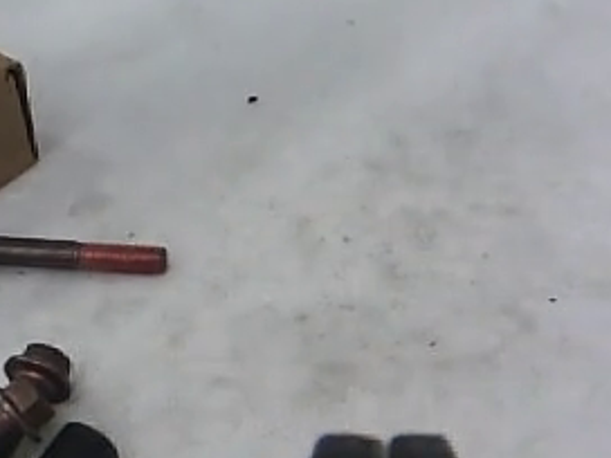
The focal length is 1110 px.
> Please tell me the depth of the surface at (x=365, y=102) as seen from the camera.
roughly 0.435 m
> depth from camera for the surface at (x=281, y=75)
roughly 0.452 m
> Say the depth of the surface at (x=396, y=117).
roughly 0.426 m
